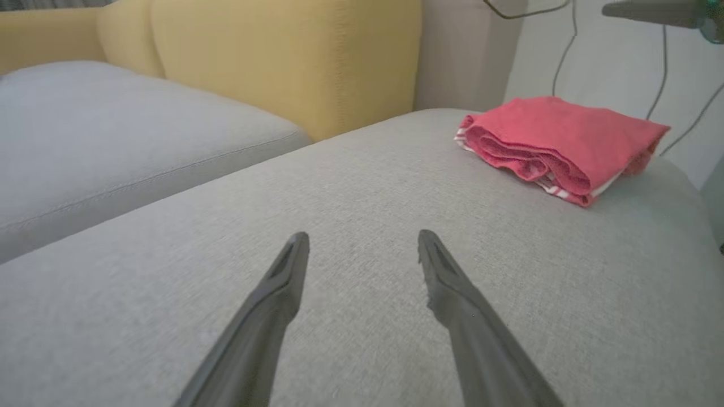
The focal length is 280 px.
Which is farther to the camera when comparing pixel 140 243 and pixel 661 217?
pixel 661 217

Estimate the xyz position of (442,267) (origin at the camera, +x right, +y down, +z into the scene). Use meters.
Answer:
(0.025, 0.022, 0.084)

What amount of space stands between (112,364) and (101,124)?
63.0 centimetres

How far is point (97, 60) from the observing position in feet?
5.623

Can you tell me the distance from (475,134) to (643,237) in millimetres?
183

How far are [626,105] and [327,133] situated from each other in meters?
0.656

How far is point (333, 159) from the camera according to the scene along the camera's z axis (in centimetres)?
33.8

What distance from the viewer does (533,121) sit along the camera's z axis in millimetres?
311

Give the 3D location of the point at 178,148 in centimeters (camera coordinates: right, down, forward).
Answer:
(-31.2, -7.9, 46.7)

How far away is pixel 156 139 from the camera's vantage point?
48.2 centimetres

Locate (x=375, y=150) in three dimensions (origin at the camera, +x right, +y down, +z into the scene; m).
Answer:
(0.020, -0.058, 0.358)

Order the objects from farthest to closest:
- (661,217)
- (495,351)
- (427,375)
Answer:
(661,217), (427,375), (495,351)

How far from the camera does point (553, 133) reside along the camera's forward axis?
29.0 centimetres

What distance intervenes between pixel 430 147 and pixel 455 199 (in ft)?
0.410

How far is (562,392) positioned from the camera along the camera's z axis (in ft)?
0.421

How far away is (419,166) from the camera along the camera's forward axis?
0.315 metres

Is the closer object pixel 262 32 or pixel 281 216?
pixel 281 216

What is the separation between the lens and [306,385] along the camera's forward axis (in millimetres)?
127

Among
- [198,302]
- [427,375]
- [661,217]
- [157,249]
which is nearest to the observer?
[427,375]

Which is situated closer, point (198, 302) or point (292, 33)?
point (198, 302)

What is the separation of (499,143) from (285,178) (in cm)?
23.8

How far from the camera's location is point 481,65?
2.134 feet

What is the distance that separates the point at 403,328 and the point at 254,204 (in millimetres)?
173
